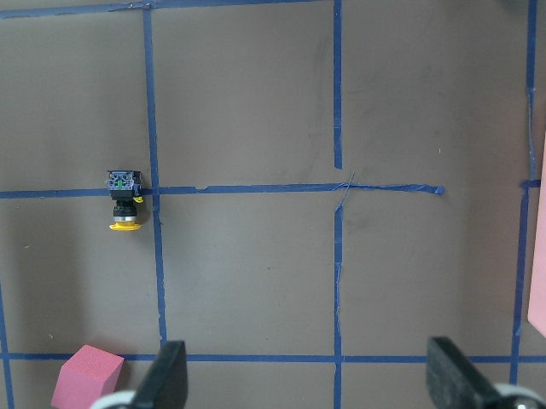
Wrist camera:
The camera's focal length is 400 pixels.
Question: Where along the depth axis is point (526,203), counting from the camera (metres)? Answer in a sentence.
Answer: The estimated depth of point (526,203) from the camera is 0.504 metres.

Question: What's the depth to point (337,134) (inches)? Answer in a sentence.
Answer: From the viewpoint of this photo, point (337,134) is 20.0 inches away.

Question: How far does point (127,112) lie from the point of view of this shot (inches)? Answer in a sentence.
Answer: The distance between the lens and point (127,112) is 20.5 inches.

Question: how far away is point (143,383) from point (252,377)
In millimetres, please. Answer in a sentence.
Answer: Going straight from point (252,377) to point (143,383) covers 477 millimetres.

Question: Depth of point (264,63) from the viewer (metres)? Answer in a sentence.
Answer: From the lens, point (264,63) is about 0.502 metres away.

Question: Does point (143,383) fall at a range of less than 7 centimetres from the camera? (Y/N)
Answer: N.

